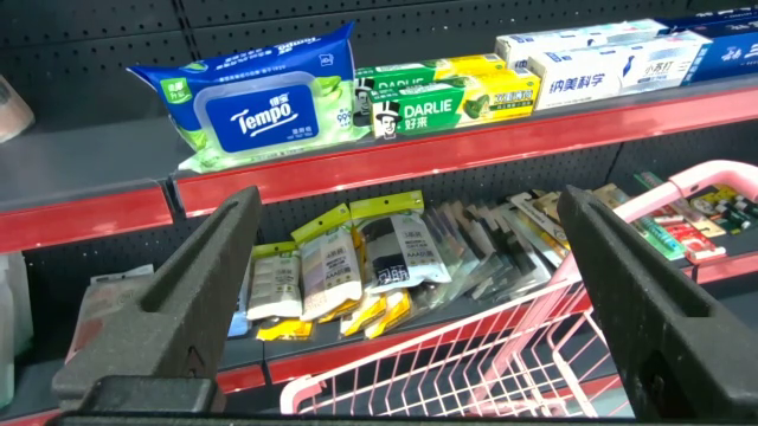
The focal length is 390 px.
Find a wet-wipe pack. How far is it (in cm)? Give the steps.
Location: (258, 102)
Opposite edges: (172, 118), (353, 83)
Apparent size = √((353 - 172)² + (118 - 83)²) = 184 px
Real size ≈ 17.5 cm
Depth = focal length · real size / apparent size = 390 · 17.5 / 184 = 37.1 cm
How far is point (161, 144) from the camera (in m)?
0.439
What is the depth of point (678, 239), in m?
0.882
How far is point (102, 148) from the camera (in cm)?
43.6
